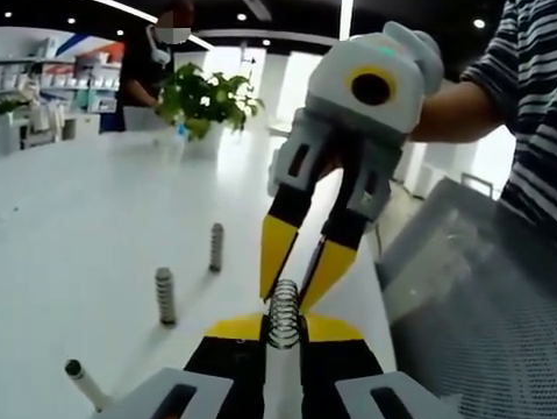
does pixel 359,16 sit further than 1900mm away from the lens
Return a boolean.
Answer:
True
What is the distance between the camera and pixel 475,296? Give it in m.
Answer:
The range from the camera to pixel 475,296 is 0.197m.
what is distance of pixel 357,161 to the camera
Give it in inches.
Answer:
The distance from the camera to pixel 357,161 is 6.4in.
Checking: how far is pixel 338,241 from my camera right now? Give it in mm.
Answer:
The distance from the camera to pixel 338,241 is 142mm.
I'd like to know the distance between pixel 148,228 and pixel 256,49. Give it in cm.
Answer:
The distance of pixel 148,228 from pixel 256,49 is about 533.1cm.
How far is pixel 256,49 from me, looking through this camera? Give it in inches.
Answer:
The depth of pixel 256,49 is 173.8in.
